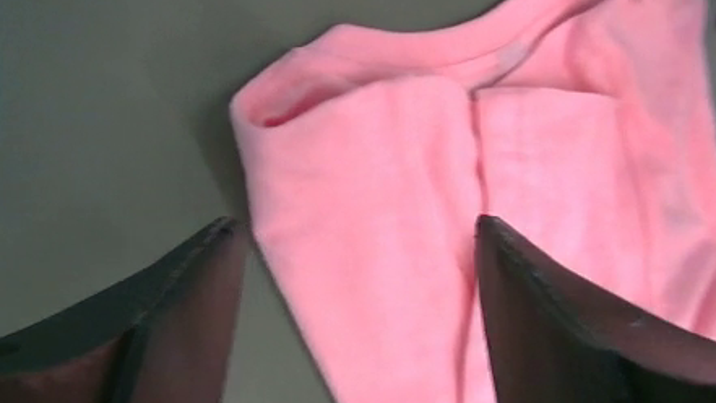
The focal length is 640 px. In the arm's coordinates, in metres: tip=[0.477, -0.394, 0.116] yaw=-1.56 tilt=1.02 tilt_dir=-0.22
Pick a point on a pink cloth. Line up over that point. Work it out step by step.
Pink cloth: pixel (556, 114)
Where the gripper would land: (281, 230)
Error right in the image ≈ 0.114 m
Error up in the image ≈ 0.047 m
Image right, in the arm's axes = (cos(yaw), sin(yaw)) = (cos(-1.56), sin(-1.56)) = (0.011, -1.000)
Image up, in the arm's axes = (-sin(yaw), cos(yaw)) = (1.000, 0.011)
Move = error right · image right + error up · image up = 0.114 · (0.011, -1.000) + 0.047 · (1.000, 0.011) = (0.048, -0.113) m
New position = tip + move = (0.477, -0.394) + (0.048, -0.113) = (0.525, -0.507) m
Distance to move = √(0.048² + (-0.113)²) = 0.123 m
Already lined up (within 0.02 m)? 0.123 ≥ 0.02, so no
